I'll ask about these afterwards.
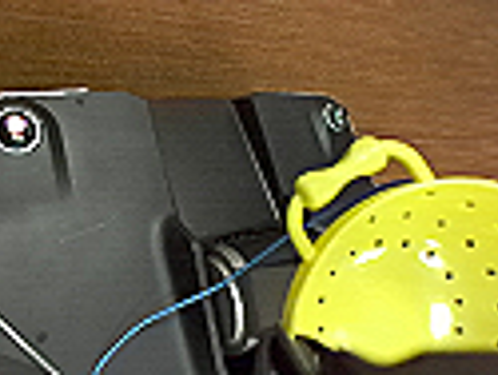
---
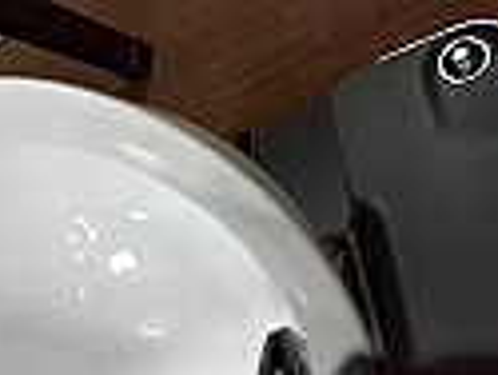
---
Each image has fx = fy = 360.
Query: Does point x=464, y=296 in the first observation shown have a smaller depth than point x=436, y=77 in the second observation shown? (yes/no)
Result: yes
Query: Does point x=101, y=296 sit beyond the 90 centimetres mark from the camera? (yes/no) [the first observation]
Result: no
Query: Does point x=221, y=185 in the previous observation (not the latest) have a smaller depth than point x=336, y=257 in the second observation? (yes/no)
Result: no
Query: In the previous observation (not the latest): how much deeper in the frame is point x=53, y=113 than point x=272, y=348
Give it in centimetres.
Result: 31.1
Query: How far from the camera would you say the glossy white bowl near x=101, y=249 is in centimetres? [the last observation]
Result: 15.0
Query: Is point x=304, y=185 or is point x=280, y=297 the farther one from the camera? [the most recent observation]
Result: point x=304, y=185
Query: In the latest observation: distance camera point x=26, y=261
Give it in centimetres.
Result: 15.2
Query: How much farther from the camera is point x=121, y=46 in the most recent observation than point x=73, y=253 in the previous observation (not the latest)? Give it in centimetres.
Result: 61.3
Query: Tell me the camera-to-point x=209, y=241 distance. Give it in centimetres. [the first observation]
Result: 51.1
